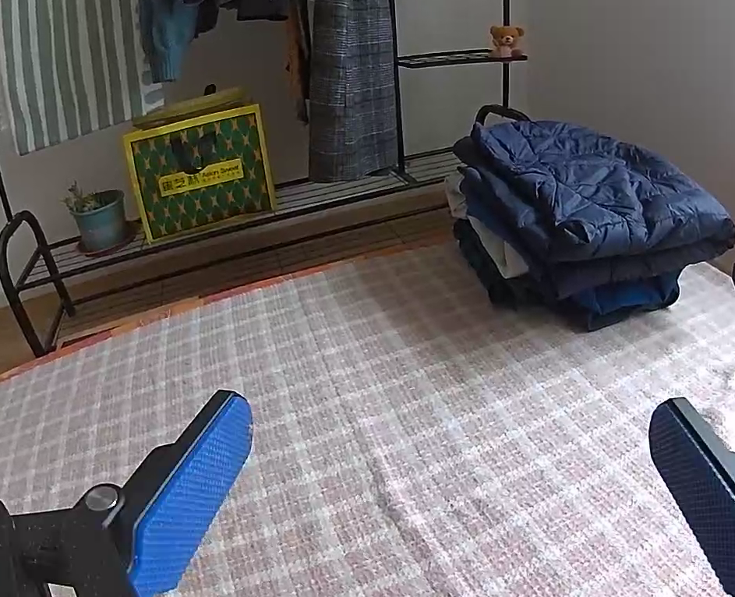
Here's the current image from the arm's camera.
measured distance the surface at (632, 96) to the surface at (254, 587): 151.7 cm
range to the surface at (486, 576): 32.9 cm
estimated depth of the surface at (500, 357): 53.9 cm
estimated depth of the surface at (516, 573): 32.8 cm
